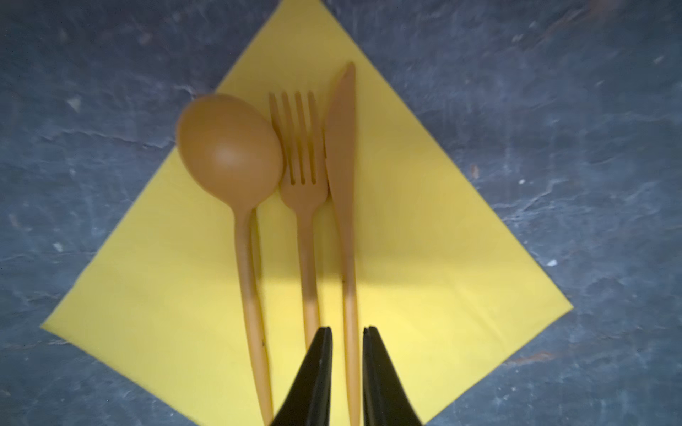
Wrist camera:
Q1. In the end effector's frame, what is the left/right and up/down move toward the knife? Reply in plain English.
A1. Roughly 0.001 m left and 0.072 m up.

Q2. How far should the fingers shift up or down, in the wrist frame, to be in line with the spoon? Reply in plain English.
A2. 0.067 m up in the wrist view.

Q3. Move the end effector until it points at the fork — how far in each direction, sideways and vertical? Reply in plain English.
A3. Go 0.018 m left and 0.045 m up.

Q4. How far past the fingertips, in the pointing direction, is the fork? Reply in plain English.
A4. Roughly 0.040 m.

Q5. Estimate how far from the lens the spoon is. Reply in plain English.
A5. 0.092 m from the camera.

